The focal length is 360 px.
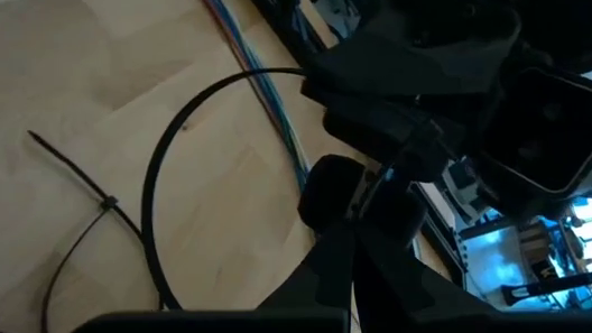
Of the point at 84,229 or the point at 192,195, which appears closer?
the point at 84,229

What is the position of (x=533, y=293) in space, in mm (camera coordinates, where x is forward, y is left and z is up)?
(3654, -2525, -1350)

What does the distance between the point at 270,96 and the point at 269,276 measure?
198 millimetres

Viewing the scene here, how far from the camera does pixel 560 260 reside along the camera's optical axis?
12.802 ft

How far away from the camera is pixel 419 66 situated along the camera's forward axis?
11.9cm

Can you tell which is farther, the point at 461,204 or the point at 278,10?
the point at 461,204

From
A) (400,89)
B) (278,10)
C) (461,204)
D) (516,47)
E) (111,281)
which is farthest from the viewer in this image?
(461,204)

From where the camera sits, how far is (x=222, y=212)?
0.979ft

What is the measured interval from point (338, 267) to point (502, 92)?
0.449 ft

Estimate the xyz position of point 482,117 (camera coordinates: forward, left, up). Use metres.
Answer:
(0.158, -0.084, 0.022)

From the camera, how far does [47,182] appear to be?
0.693 feet

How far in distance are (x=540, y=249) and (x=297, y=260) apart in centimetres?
480.1

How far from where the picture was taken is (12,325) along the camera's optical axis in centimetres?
17.6

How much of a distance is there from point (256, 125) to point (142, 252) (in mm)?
180

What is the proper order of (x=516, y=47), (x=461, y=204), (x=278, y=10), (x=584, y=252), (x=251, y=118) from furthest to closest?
1. (x=584, y=252)
2. (x=461, y=204)
3. (x=278, y=10)
4. (x=251, y=118)
5. (x=516, y=47)

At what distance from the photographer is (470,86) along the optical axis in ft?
0.434

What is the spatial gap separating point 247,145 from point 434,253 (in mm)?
402

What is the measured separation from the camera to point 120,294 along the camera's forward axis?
216 mm

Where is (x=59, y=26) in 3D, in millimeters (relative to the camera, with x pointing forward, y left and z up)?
(256, 161, 96)

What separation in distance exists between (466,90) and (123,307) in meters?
0.215

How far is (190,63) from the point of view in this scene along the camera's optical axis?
13.37 inches

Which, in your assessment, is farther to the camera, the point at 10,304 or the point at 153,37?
the point at 153,37

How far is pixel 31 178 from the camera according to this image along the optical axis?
206 mm
